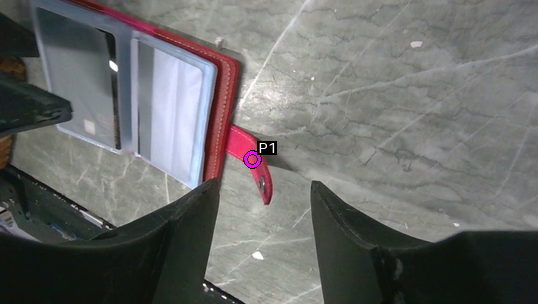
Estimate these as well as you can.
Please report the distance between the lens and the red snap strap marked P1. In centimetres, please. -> approx. 17.2 cm
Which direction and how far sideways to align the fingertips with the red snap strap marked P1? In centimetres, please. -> left by 0.8 cm
